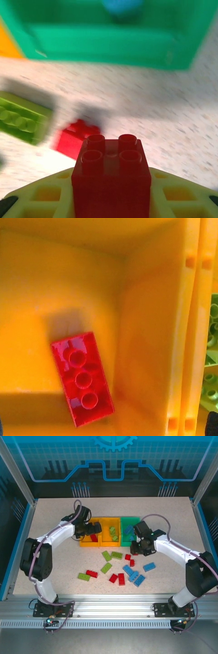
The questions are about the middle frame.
Laterally, the red lego at (82, 379) lies away from the gripper tips by 0.6 inches to the left.
The photo places the red lego at (82, 379) at a depth of 6.1 inches.
